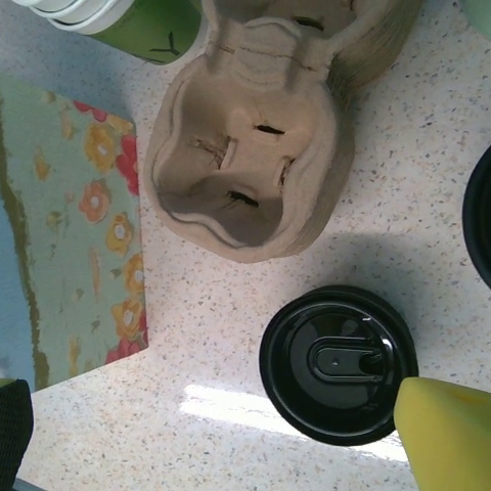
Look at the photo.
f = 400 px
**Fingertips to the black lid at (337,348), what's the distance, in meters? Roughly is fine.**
0.18 m

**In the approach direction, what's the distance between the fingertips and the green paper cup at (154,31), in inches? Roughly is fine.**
10 in

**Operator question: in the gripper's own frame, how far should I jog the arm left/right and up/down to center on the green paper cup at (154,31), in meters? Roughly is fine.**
0.04 m to the left and 0.09 m up

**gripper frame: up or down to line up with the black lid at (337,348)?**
down

